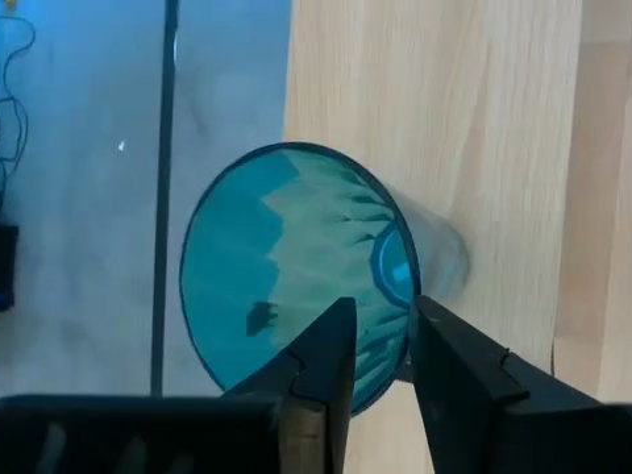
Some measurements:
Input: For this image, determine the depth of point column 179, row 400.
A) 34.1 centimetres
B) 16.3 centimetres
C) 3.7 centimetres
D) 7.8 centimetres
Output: C)
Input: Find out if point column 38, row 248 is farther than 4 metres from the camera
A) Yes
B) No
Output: B)
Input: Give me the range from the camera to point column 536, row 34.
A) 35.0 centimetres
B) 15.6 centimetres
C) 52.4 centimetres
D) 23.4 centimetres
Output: D)
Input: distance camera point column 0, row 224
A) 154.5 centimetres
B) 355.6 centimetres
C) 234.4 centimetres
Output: C)
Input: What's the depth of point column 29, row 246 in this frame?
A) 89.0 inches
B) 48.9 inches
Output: A)
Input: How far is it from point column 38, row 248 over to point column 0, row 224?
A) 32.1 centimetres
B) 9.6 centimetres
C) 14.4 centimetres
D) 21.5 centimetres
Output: A)
